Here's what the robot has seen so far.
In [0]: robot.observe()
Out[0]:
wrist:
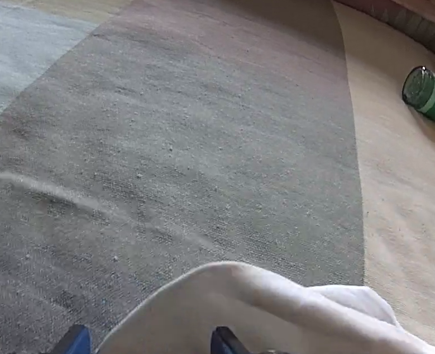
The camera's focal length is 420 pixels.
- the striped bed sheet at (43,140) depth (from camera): 230 millimeters
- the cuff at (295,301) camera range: 146 millimeters
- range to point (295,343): 143 millimeters
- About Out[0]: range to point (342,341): 145 millimeters
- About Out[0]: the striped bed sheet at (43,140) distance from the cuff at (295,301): 170 millimeters
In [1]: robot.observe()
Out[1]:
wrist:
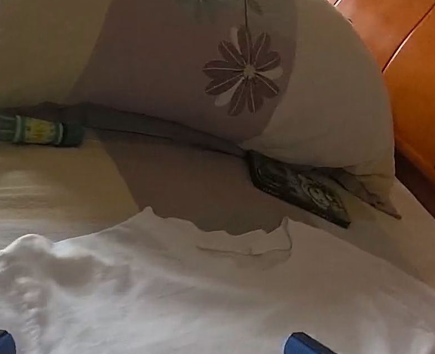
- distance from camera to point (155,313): 270 millimeters
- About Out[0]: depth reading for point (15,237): 179 millimeters
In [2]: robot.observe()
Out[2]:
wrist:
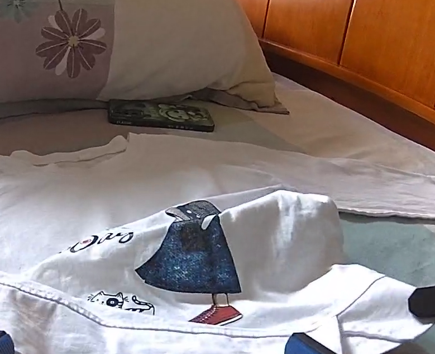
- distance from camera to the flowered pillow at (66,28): 567 millimeters
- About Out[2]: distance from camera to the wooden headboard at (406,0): 782 millimeters
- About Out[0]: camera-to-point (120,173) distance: 227 millimeters
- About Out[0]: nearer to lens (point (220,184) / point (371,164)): Point (220,184)
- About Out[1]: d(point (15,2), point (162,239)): 279 millimeters
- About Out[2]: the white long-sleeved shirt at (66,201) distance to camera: 397 millimeters
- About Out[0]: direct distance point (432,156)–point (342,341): 291 millimeters
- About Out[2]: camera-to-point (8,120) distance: 561 millimeters
